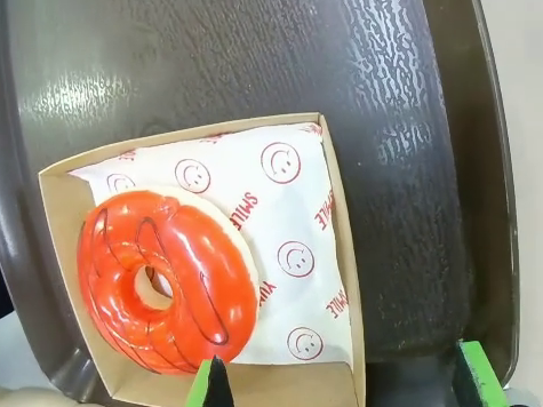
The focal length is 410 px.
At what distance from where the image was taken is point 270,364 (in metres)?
0.19

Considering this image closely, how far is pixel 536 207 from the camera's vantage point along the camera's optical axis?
1.192ft

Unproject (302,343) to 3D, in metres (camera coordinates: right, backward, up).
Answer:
(0.014, -0.189, -0.066)

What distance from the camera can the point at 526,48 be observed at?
13.12 inches

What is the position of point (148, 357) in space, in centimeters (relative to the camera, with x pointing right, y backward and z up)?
(-5.7, -17.5, -6.9)

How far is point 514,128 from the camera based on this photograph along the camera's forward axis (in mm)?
354

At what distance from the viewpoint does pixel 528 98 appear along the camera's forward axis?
34.4cm

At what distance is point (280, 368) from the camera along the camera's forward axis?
0.19m

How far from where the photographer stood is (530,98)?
343 mm

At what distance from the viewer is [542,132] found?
0.35m

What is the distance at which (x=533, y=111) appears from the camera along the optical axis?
34.5cm

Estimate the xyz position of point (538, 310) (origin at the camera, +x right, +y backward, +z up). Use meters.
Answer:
(0.297, -0.384, -0.115)
